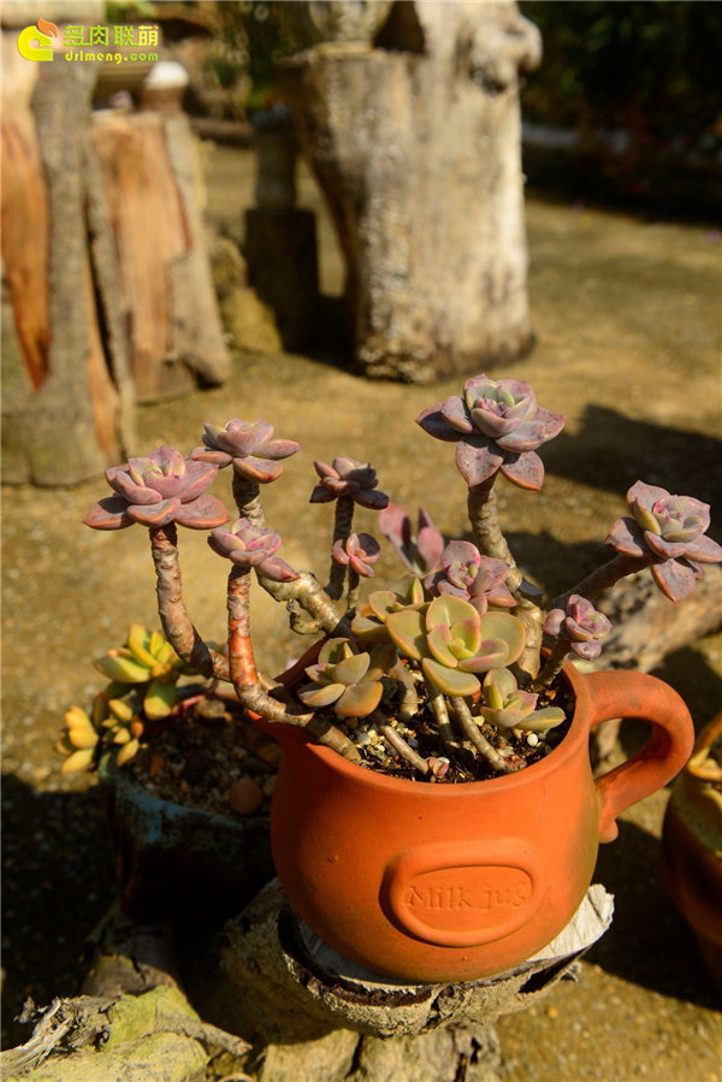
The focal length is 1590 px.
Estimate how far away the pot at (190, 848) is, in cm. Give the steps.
Edge pixels: (113, 850), (270, 850)
True size ≈ 8.0 cm
Size in the image = 270 − 113 = 157 px
Depth = focal length × true size ÷ size in the image = 1590 × 8.0 ÷ 157 = 81.0 cm
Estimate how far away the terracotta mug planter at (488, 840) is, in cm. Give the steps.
Edge pixels: (258, 722), (692, 722)
True size ≈ 17.6 cm
Size in the image = 692 − 258 = 434 px
Depth = focal length × true size ÷ size in the image = 1590 × 17.6 ÷ 434 = 64.5 cm
